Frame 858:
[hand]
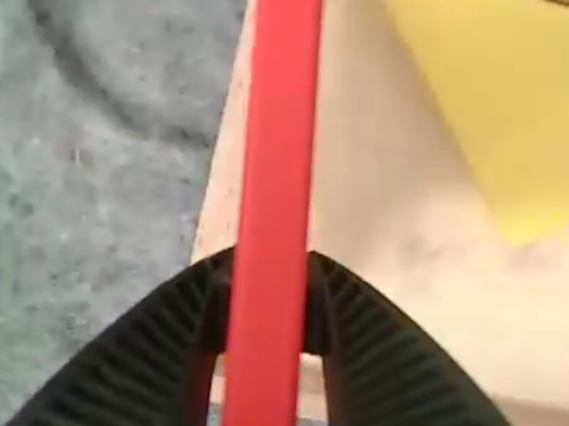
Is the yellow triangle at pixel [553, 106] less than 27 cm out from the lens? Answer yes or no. yes
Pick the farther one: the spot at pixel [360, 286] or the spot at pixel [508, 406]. the spot at pixel [508, 406]
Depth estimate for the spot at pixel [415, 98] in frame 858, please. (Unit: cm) 13 cm
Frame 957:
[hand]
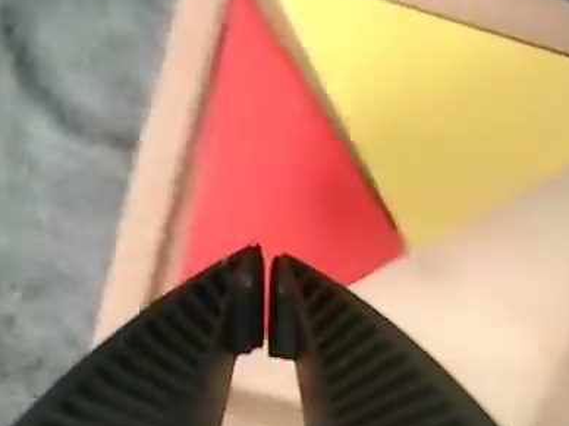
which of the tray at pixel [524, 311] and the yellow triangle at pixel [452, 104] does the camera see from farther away the tray
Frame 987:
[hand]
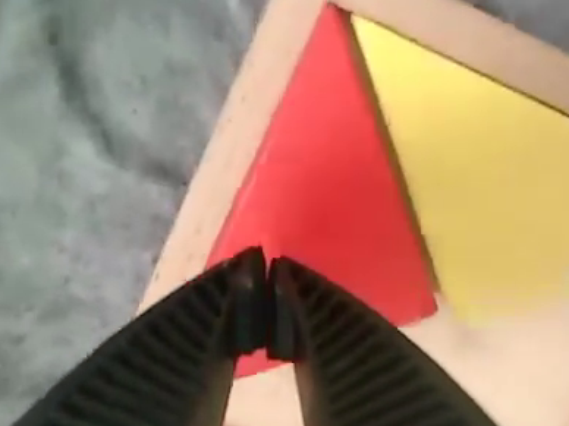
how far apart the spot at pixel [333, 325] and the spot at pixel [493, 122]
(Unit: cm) 5 cm
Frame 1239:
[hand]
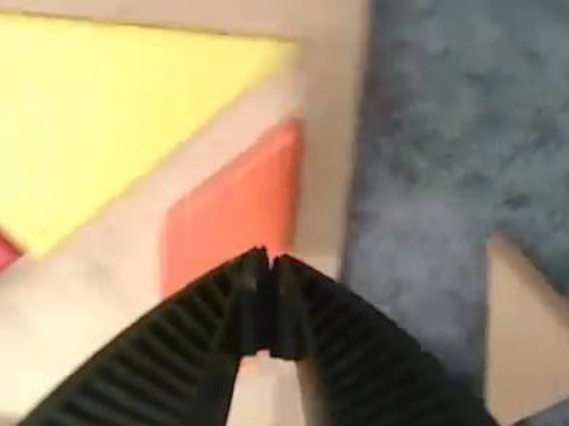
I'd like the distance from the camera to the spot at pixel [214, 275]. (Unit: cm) 11 cm
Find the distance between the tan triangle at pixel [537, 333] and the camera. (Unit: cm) 14 cm
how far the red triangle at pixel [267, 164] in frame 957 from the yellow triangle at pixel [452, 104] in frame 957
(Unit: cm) 4 cm
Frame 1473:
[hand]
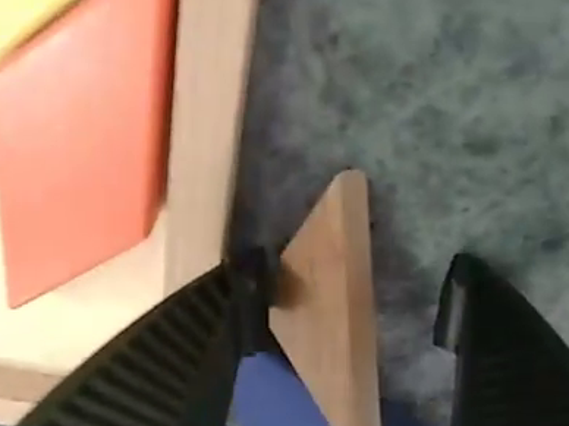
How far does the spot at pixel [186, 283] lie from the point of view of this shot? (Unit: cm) 12 cm
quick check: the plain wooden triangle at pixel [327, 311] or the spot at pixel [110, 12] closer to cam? the spot at pixel [110, 12]
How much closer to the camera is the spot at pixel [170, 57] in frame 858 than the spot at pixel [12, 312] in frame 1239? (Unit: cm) 2 cm
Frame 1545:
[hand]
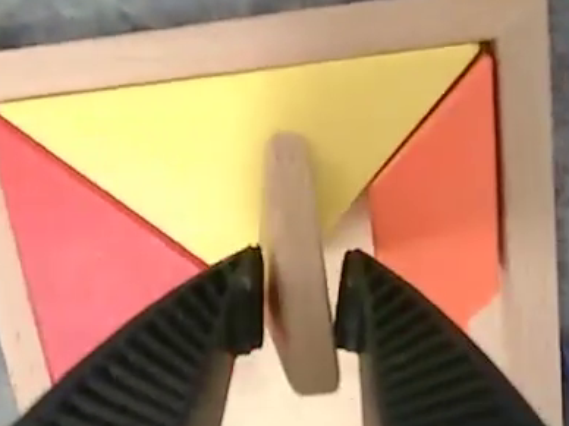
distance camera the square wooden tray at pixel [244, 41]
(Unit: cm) 13 cm
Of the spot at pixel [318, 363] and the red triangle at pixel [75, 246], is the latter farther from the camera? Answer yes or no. yes
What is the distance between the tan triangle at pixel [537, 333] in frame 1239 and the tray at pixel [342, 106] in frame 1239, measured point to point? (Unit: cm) 6 cm
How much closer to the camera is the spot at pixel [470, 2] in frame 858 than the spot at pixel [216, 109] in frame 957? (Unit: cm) 3 cm
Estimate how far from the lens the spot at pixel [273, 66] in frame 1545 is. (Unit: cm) 13 cm
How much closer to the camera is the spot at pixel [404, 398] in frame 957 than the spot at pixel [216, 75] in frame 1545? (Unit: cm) 4 cm
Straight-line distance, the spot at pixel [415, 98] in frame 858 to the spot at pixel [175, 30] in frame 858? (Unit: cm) 5 cm
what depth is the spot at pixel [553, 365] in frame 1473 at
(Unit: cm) 9 cm
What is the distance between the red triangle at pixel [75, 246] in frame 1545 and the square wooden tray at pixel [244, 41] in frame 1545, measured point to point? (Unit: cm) 6 cm
